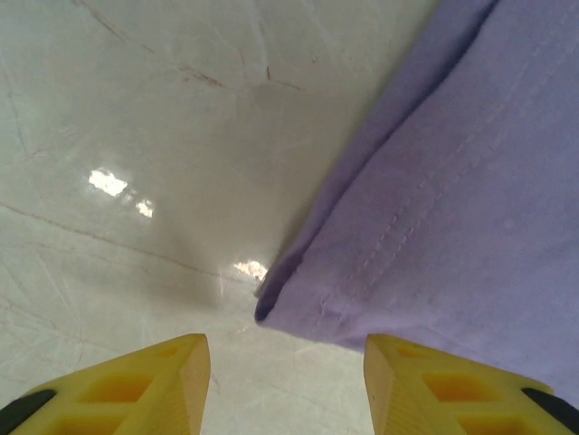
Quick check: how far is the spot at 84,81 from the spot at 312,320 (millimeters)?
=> 87 millimeters or so.
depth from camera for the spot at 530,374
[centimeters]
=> Approximately 12.4 centimeters.
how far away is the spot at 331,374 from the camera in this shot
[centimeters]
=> 11.8 centimeters or so.
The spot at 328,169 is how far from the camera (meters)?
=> Estimated at 0.090 meters.
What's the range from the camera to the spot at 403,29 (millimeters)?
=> About 78 millimeters.
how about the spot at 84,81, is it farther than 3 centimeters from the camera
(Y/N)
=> Y
